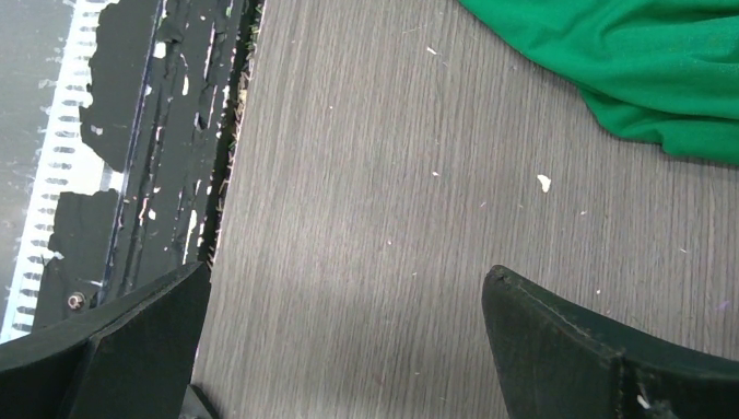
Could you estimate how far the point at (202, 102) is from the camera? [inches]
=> 12.2 in
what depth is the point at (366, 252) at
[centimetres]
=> 28.2 cm
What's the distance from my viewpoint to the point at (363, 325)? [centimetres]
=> 27.5 cm
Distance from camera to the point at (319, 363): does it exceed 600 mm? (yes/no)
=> no
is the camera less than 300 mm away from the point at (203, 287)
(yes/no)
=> yes
